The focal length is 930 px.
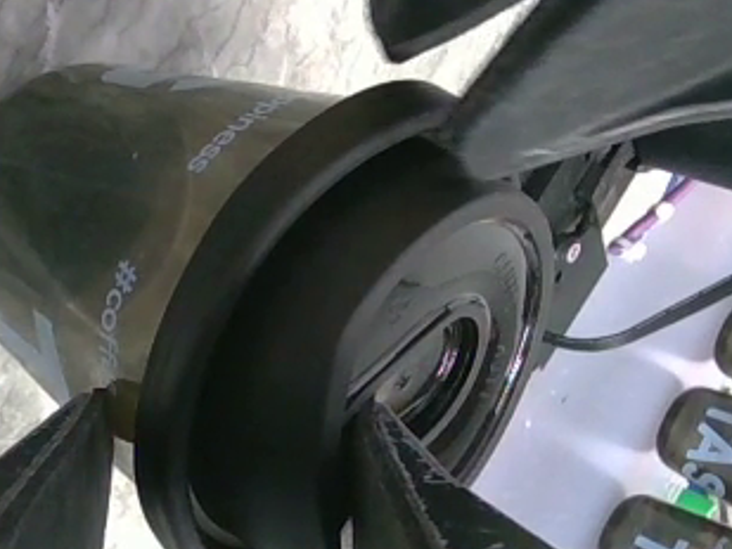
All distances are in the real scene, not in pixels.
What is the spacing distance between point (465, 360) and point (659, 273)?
0.431 meters

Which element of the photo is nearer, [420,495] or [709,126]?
[420,495]

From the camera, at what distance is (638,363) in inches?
23.67

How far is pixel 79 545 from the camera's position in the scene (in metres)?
0.118

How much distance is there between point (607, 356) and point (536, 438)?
76 mm

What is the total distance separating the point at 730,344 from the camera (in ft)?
2.394

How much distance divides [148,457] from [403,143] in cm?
5.8

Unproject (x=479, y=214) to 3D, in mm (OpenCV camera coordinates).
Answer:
(16, -9, 136)

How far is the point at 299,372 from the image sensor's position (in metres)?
0.122

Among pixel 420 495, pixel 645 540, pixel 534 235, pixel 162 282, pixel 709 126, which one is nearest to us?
pixel 420 495

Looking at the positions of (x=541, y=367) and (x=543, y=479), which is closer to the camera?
(x=541, y=367)

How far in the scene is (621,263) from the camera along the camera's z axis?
50.7cm

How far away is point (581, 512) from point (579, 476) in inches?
1.85

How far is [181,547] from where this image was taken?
133 millimetres

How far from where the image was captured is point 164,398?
123 millimetres

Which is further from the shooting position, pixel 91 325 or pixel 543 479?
pixel 543 479

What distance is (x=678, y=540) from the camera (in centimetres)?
65.4

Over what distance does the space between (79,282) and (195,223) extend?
0.025m

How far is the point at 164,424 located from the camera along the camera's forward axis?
123mm

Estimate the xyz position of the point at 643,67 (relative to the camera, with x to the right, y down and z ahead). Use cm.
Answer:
(3.5, -2.7, 12.5)

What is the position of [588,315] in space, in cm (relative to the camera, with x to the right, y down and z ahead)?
(11.4, 2.2, 49.6)

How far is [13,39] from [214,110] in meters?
0.068

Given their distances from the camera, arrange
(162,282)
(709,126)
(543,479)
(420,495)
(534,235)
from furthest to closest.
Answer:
(543,479) > (709,126) > (534,235) > (162,282) > (420,495)
